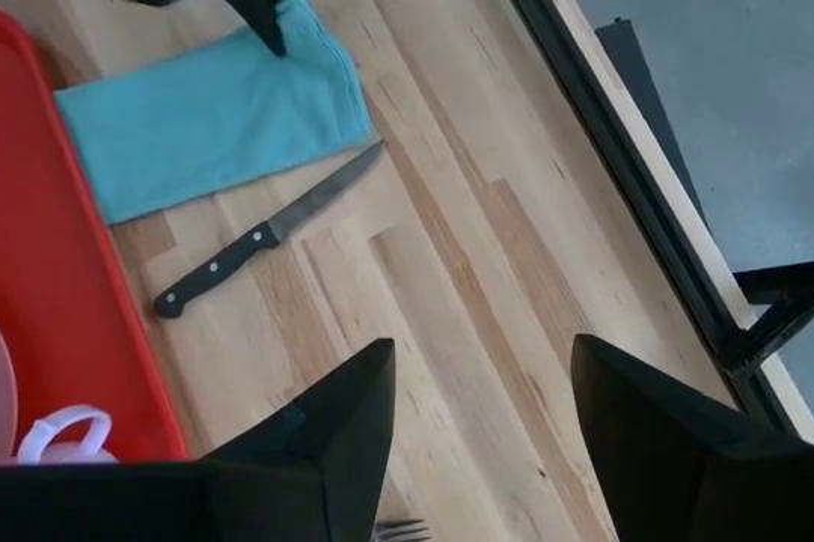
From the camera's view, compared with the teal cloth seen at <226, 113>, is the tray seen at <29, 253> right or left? Left.
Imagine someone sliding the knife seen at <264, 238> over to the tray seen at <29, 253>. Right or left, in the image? Left.
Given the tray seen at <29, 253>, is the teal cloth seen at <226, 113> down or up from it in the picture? Up.
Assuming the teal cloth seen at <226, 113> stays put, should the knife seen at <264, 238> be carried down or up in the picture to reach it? Up.
